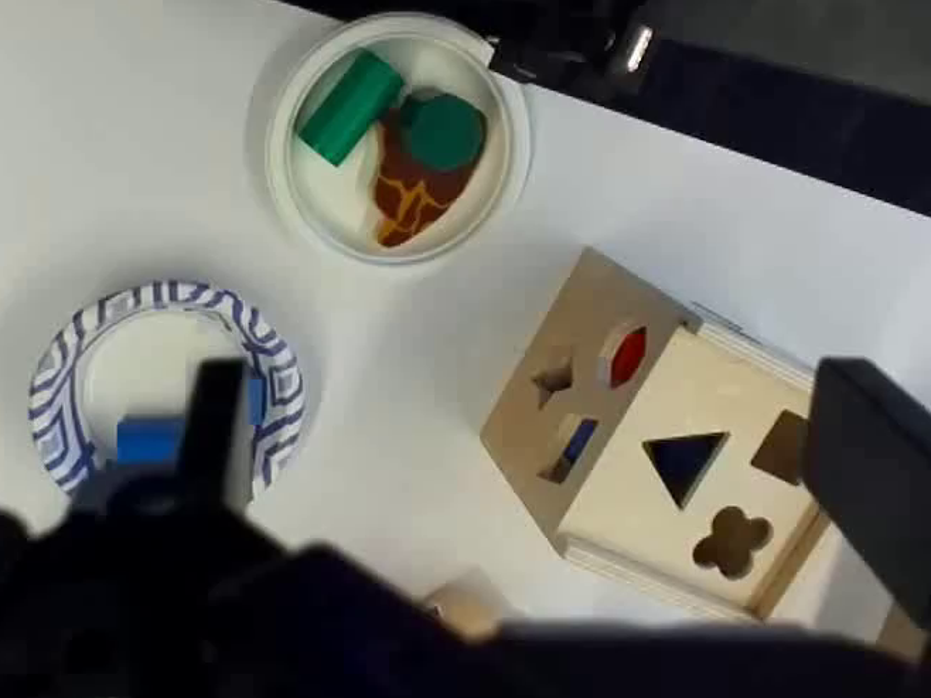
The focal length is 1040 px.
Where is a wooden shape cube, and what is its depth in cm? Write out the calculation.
Pixel: (674, 460)
Edges: (614, 577), (743, 333)
Span in pixels = √((743 − 614)² + (577 − 333)²) = 276 px
True span ≈ 14.3 cm
Distance from the camera = focal length × true span / span in pixels = 1040 × 14.3 / 276 = 53.9 cm
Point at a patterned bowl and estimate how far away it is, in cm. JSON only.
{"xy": [51, 391], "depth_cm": 57.7}
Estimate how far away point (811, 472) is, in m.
0.158
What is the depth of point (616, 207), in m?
0.636
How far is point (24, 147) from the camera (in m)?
0.565
